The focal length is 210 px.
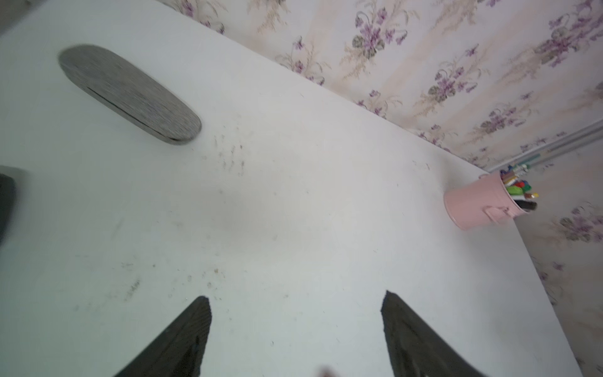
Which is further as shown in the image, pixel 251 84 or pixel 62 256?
pixel 251 84

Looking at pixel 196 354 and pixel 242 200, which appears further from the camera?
pixel 242 200

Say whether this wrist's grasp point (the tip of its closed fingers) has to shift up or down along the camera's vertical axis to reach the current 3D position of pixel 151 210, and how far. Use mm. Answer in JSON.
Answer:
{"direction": "up", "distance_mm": 24}

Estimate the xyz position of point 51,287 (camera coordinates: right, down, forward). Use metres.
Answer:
(-0.219, 0.085, 0.186)

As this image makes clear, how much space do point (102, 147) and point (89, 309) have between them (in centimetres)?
16.2

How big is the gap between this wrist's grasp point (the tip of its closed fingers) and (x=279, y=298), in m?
0.177

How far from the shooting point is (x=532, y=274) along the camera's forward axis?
523 mm

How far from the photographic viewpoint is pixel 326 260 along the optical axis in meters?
0.303

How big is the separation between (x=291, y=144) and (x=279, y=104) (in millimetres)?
87

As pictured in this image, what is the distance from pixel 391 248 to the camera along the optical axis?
0.365 m

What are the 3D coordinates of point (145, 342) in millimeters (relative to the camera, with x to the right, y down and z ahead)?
(-143, 137, 197)

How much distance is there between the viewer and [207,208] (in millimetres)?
266

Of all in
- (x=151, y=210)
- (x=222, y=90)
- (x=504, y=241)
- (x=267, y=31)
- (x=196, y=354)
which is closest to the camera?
(x=196, y=354)

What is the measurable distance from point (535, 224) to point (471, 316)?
51.9cm

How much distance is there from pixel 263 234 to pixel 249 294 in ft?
0.224

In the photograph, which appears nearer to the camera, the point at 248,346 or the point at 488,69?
the point at 248,346

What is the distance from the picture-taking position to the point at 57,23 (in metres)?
0.286

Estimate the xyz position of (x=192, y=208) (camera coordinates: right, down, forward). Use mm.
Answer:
(-130, 26, 259)

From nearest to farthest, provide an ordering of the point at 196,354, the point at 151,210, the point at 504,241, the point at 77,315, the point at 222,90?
1. the point at 196,354
2. the point at 77,315
3. the point at 151,210
4. the point at 222,90
5. the point at 504,241

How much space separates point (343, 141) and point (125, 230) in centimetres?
37.5

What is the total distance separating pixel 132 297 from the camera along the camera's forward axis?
203mm

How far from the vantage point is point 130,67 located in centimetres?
28.9

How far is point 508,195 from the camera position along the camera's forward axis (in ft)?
1.311

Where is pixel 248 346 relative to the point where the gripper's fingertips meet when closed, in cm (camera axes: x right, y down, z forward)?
(-5.2, 10.8, 12.6)

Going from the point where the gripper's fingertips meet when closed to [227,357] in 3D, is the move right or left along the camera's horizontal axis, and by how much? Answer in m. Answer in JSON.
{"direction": "left", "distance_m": 0.071}

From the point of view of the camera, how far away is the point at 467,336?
349 millimetres

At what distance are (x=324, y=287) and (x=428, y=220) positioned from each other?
292 millimetres
